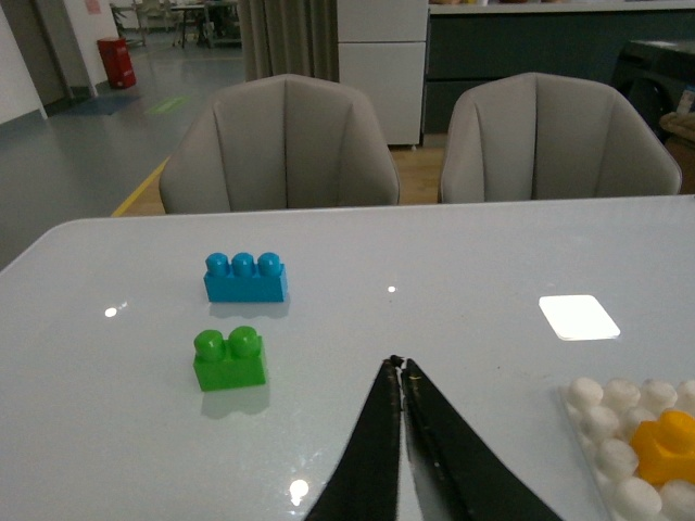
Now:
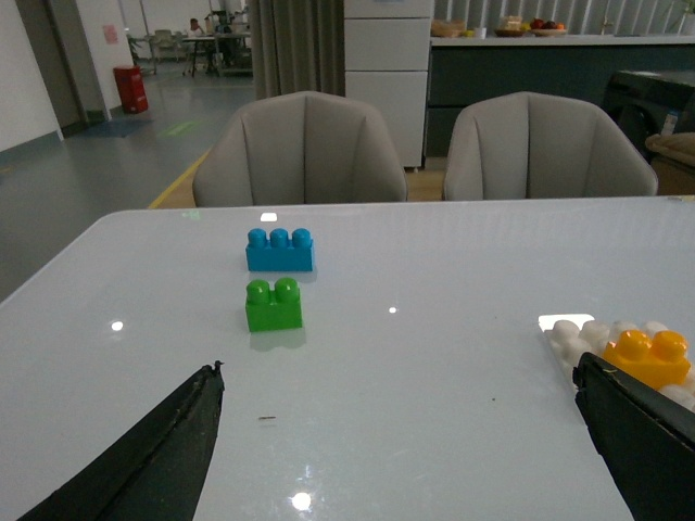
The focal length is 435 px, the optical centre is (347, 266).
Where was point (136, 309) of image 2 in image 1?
[78, 357]
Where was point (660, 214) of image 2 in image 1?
[686, 217]
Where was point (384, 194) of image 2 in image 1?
[374, 193]
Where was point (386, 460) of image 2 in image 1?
out of view
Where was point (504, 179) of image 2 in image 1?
[508, 173]
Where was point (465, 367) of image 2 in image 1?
hidden
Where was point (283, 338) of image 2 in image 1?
[243, 398]
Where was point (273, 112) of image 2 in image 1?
[248, 100]
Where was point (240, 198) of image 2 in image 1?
[214, 196]
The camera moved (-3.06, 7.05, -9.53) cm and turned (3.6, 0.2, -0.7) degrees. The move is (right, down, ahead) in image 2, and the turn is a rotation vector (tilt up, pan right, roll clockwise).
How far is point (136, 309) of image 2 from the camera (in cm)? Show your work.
In image 1: (78, 357)
Lens distortion: small
Corrected for the turn = (78, 357) rotated by (-3.6, -0.2, 0.7) degrees = (71, 383)
Parallax in y = 383 - 309 = 74 px
Pixels from centre = 383 - 266 = 117 px
Depth = (focal length · move down - pixels from centre · move ahead) / parallax = (435 · 7.05 - 117 · (-9.53)) / 74 = (3066.75 - (-1115.01)) / 74 = 4181.76 / 74 = 56.5 cm
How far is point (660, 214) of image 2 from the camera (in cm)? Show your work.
In image 1: (686, 217)
Lens distortion: small
Corrected for the turn = (686, 217) rotated by (-3.6, -0.2, 0.7) degrees = (682, 249)
Parallax in y = 249 - 214 = 35 px
Pixels from centre = 249 - 266 = -17 px
Depth = (focal length · move down - pixels from centre · move ahead) / parallax = (435 · 7.05 - (-17) · (-9.53)) / 35 = (3066.75 - 162.01) / 35 = 2904.74 / 35 = 83.0 cm
